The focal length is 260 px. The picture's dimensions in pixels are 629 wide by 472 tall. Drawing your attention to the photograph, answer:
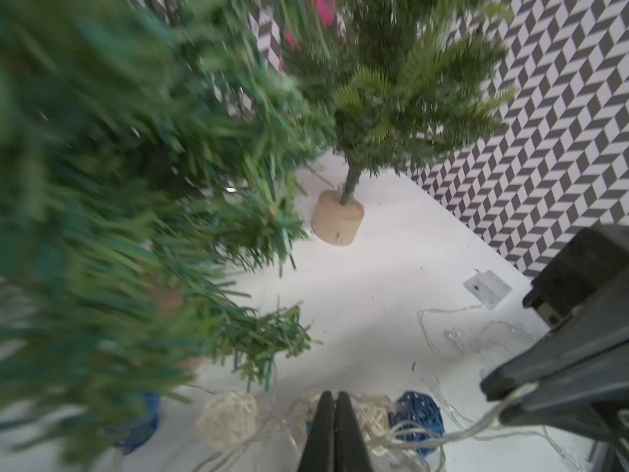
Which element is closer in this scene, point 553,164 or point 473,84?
point 473,84

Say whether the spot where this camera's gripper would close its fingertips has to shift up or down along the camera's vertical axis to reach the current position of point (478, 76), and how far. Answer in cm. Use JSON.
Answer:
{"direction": "up", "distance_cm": 18.4}

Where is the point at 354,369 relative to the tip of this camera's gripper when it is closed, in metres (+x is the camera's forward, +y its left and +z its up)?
(0.180, -0.044, -0.079)

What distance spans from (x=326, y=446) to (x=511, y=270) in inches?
24.89

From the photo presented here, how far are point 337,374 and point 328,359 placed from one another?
0.051ft

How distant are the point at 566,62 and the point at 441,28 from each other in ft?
1.558

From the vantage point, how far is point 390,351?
30.7 centimetres

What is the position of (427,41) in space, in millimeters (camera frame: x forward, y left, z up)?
(229, -96, 155)

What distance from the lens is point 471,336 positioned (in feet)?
1.217

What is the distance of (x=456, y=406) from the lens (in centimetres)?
28.2

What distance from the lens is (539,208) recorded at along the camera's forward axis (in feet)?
1.844

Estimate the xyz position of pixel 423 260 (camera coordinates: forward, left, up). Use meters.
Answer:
(0.471, -0.192, -0.041)

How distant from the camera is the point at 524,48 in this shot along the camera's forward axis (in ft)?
1.779

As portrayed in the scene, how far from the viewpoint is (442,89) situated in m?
0.248

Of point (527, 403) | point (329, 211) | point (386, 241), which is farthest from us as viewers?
point (386, 241)

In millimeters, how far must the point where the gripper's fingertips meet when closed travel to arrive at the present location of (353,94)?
243

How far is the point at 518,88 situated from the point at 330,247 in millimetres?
524

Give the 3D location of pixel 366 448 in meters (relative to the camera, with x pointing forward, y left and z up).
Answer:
(0.063, -0.013, -0.048)

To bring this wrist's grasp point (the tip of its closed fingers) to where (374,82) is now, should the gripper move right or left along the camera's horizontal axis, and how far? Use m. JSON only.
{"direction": "right", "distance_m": 0.057}

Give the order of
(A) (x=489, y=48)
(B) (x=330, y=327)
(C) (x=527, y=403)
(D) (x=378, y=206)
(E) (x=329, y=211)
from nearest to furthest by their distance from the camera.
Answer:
(C) (x=527, y=403), (A) (x=489, y=48), (B) (x=330, y=327), (E) (x=329, y=211), (D) (x=378, y=206)

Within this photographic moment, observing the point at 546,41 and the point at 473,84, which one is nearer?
the point at 473,84

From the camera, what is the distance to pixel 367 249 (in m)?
0.441

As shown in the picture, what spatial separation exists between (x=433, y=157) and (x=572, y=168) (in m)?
0.427

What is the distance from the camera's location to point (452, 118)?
0.261 m

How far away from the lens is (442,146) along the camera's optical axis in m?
0.280

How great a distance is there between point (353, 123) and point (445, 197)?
1.777ft

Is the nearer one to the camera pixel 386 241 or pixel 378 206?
pixel 386 241
